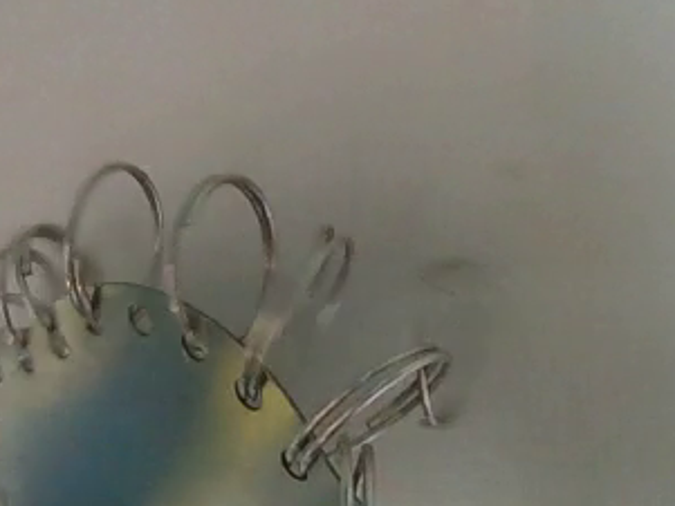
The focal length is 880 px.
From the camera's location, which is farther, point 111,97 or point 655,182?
point 111,97

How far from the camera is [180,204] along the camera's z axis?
14.8 cm

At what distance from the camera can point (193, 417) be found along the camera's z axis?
0.458ft

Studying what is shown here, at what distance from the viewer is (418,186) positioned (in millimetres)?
135

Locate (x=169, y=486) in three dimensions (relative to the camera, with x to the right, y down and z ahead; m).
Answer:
(-0.027, 0.038, 0.142)

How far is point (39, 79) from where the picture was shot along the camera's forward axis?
0.495 feet

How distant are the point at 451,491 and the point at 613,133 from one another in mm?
63

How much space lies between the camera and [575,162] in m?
0.128

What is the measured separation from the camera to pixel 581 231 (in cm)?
12.9

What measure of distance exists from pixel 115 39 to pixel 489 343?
3.08 inches

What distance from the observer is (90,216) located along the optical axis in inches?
6.05

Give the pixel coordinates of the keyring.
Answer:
(117, 422)

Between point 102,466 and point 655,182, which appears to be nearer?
point 655,182

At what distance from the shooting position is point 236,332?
15.0cm

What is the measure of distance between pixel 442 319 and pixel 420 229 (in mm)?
15

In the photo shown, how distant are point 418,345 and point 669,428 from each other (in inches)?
1.58

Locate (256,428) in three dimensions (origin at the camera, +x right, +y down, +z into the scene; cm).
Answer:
(-1.3, 2.8, 13.8)

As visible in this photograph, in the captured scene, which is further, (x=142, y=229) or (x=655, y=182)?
(x=142, y=229)
